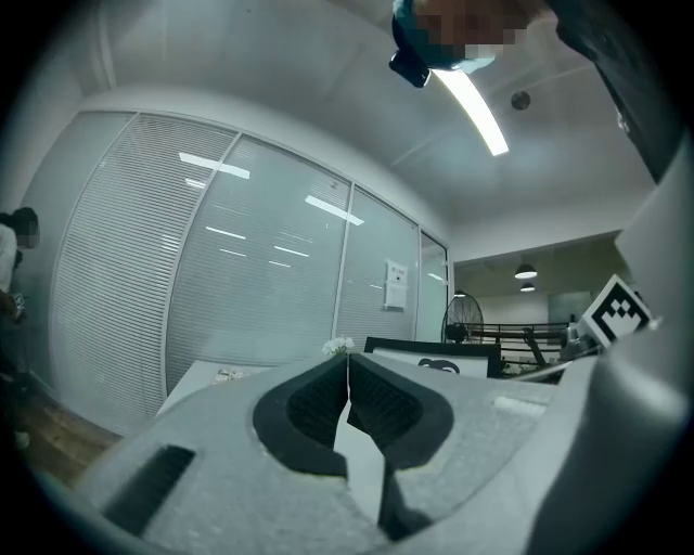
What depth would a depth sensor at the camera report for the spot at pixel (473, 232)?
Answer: ~8 feet.
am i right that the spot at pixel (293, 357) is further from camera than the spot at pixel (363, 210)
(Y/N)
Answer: N.
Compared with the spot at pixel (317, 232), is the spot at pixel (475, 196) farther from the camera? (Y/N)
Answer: Y.
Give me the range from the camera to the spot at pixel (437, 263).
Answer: ~8 feet.
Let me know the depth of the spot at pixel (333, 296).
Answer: ~4 feet.
